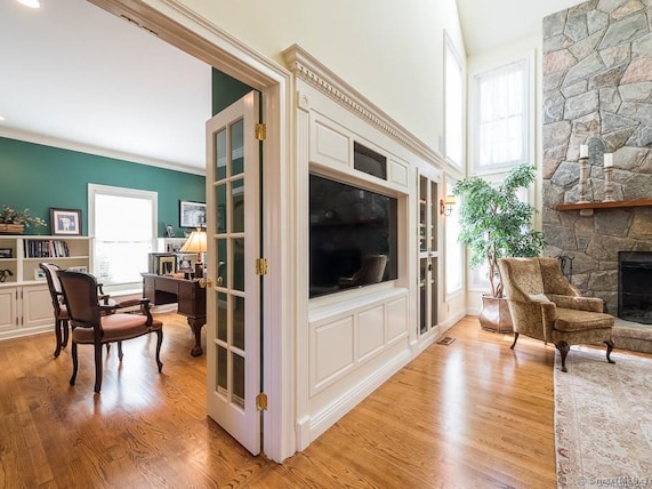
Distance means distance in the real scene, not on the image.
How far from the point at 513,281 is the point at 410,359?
1431 millimetres

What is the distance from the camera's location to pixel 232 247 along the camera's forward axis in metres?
1.92

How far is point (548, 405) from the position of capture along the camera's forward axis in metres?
2.25

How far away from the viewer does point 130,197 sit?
5314 millimetres

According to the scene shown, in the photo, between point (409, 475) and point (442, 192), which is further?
point (442, 192)

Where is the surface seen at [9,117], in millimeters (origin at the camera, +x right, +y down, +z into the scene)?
(-3850, -1553, 3777)

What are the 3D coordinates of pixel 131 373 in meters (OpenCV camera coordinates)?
(-1.82, 1.21, 2.89)

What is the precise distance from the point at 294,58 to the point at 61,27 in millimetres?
1966

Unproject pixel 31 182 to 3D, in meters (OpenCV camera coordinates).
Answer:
(-4.13, -0.88, 4.35)

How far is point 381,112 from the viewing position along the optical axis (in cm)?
249

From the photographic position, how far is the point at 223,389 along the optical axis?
6.69 feet

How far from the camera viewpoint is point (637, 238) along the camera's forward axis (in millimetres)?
3738

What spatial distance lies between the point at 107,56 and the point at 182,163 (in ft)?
11.0

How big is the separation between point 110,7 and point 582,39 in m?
5.70

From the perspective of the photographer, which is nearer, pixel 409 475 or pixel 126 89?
pixel 409 475

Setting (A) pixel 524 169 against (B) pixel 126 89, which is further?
(A) pixel 524 169

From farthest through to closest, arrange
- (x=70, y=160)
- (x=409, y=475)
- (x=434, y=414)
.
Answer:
(x=70, y=160)
(x=434, y=414)
(x=409, y=475)

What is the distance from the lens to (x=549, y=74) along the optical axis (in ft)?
14.4

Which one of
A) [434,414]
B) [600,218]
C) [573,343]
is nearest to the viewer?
[434,414]

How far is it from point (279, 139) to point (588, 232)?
4.52 meters

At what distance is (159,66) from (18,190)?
3.18 meters

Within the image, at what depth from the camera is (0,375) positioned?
9.38 ft

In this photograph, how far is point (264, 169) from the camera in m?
1.73
